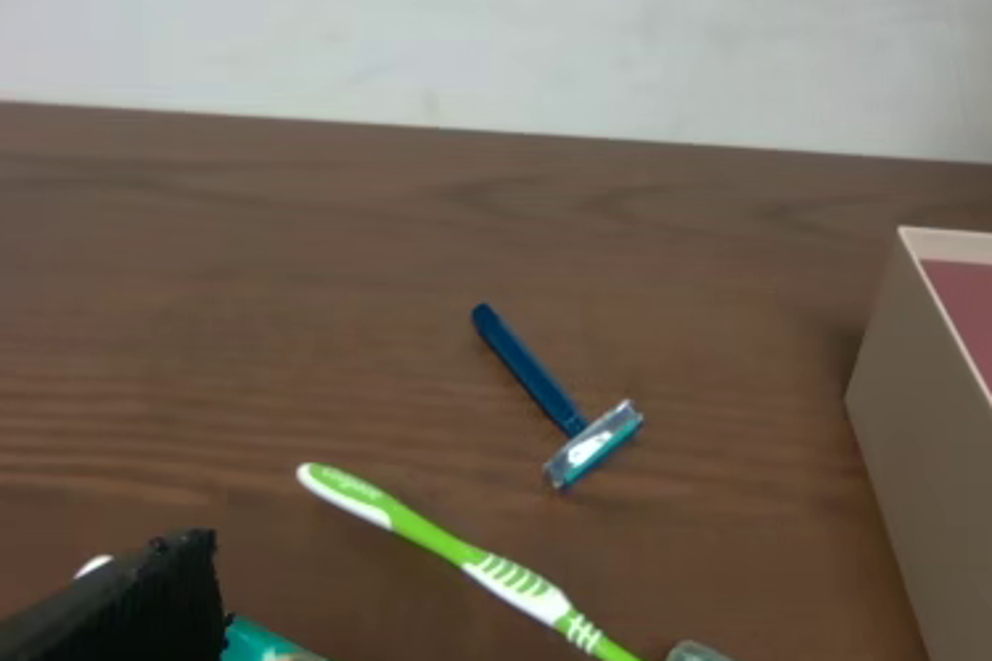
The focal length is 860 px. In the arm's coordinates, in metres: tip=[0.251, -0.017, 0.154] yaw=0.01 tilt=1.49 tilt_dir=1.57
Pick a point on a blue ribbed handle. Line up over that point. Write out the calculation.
Blue ribbed handle: at (535, 379)
Where the gripper would land: below the image
Gap right in the image ≈ -0.014 m
Gap up in the image ≈ 0.228 m
Image right, in the arm's axes = (cos(yaw), sin(yaw)) = (cos(0.01), sin(0.01)) = (1.000, 0.010)
Image up, in the arm's axes = (-sin(yaw), cos(yaw)) = (-0.010, 1.000)
Move = gap right · image right + gap up · image up = -0.014 · (1.000, 0.010) + 0.228 · (-0.010, 1.000) = (-0.016, 0.228) m
New position = tip + move = (0.251, -0.017) + (-0.016, 0.228) = (0.235, 0.211) m
Distance to move = √((-0.016)² + 0.228²) = 0.229 m
Lined up to begin with (within 0.02 m)? 0.229 ≥ 0.02, so no
